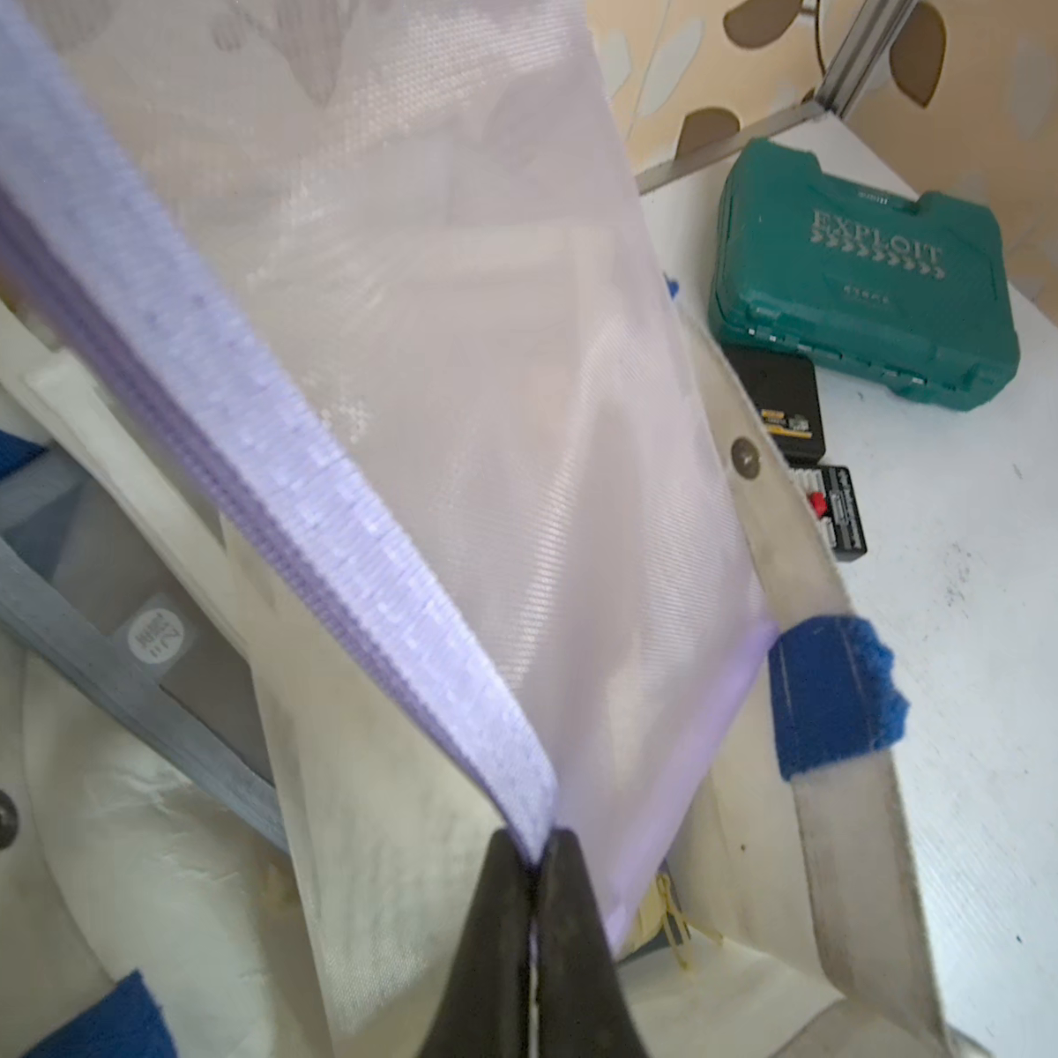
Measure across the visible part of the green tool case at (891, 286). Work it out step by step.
True size ~ 24.1 cm
Endpoints: (718, 234), (1011, 322)
Size in the image = sqrt((1011 - 718)**2 + (322 - 234)**2) = 306 px
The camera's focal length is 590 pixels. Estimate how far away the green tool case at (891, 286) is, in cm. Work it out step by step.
Distance from the camera = focal length * true size / size in the image = 590 * 24.1 / 306 = 46.5 cm
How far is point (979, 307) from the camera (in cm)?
47.3
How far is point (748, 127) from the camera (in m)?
0.621
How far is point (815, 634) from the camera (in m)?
0.172
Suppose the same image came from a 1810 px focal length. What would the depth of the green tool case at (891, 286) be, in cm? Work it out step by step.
Distance from the camera = focal length * true size / size in the image = 1810 * 24.1 / 306 = 142.6 cm
